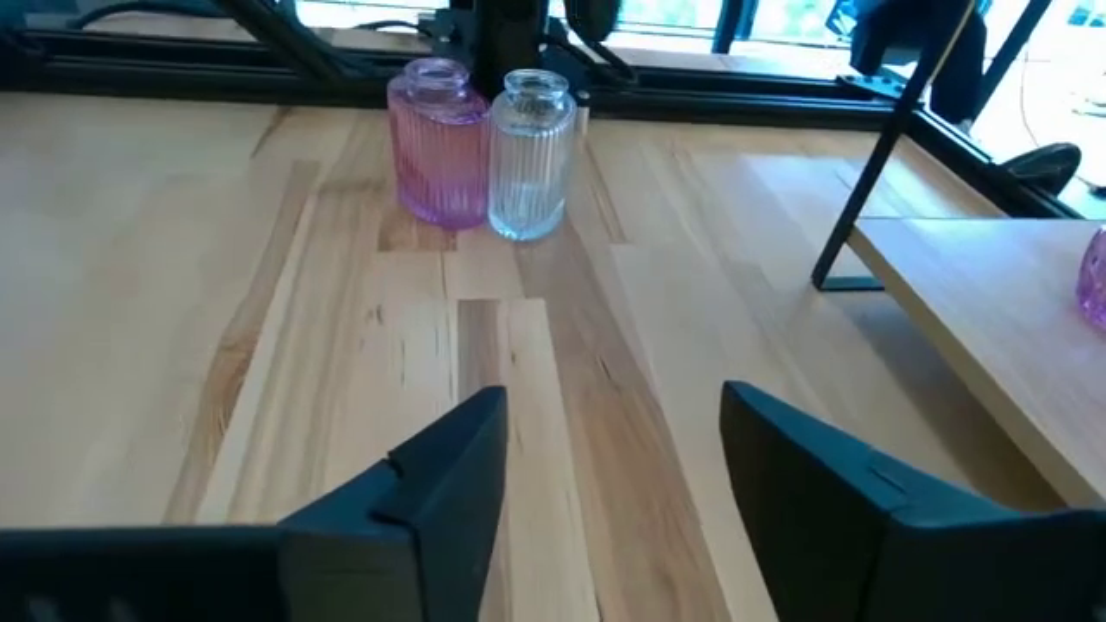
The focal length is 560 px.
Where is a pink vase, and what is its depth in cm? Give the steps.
Position in the image: (436, 106)
Opposite edges: (438, 59), (438, 223)
Span in the image = 223 - 59 = 164 px
Physical span: about 8.8 cm
Depth = focal length * physical span / span in the image = 560 * 8.8 / 164 = 30.0 cm
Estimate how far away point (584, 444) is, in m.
0.230
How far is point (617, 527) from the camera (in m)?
0.204
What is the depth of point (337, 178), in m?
0.356
